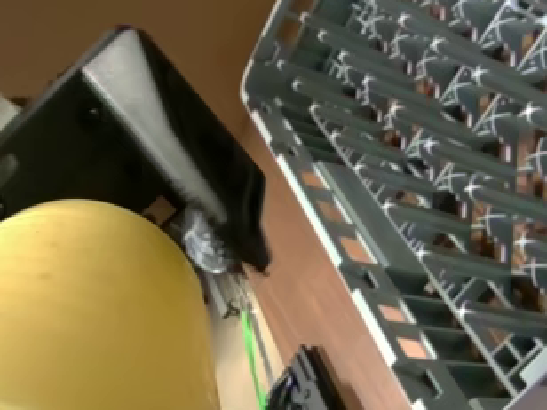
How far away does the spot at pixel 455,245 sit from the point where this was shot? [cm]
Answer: I'd say 46.5 centimeters.
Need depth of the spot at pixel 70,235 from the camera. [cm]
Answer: Around 11.3 centimeters.
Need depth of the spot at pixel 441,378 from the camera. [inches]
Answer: Roughly 14.4 inches from the viewpoint.
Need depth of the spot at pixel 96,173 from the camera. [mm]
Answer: 174 millimeters.
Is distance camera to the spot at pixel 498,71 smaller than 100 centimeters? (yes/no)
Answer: yes
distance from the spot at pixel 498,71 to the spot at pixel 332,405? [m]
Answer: Roughly 0.323 meters in a straight line.
